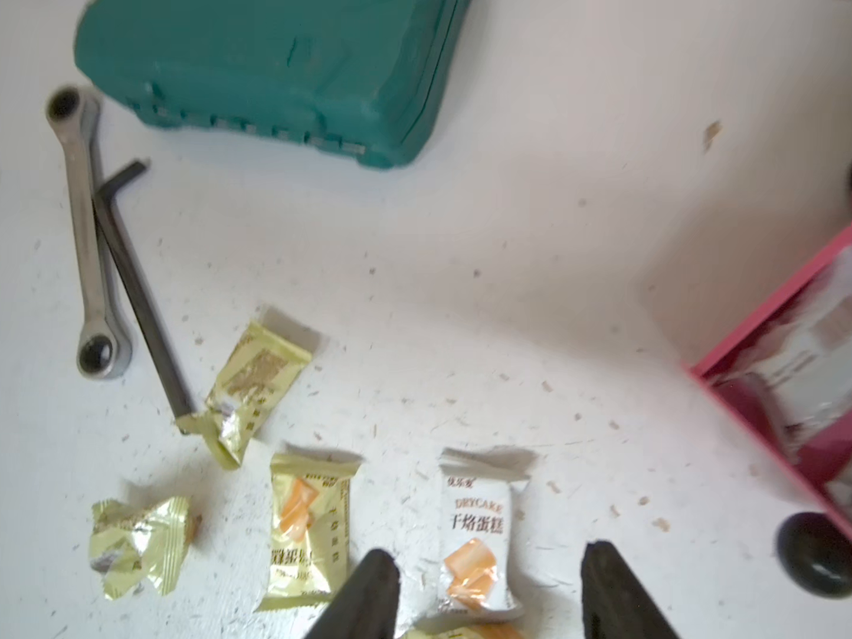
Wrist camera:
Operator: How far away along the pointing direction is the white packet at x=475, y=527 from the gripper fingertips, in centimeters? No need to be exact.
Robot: 9
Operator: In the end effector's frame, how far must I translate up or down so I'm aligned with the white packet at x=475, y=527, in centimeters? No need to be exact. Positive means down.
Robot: 9
